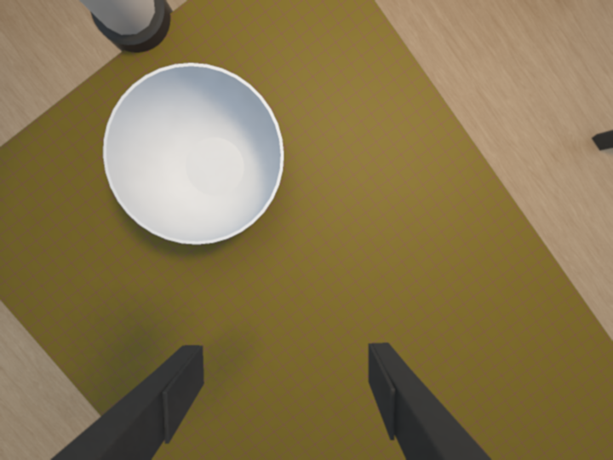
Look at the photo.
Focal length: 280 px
the bowl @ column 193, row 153 lateral displacement from the gripper axis (cm) = 13.6 to the left
required TCP move to reach pixel column 505, row 241 (cm) = 28.8 to the right, then 3.5 up, then 25.5 forward
horizontal and vertical end effector correction for pixel column 54, row 143 (cm) = 31.8 to the left, then 16.5 up
pixel column 345, row 22 distance from fingertips (cm) = 41.3
the bowl camera range (cm) = 37.1
the bowl vert. offset from the tool axis, wrist cam (cm) = 15.2 up
fingertips to pixel column 54, row 143 along approach axis (cm) = 24.2
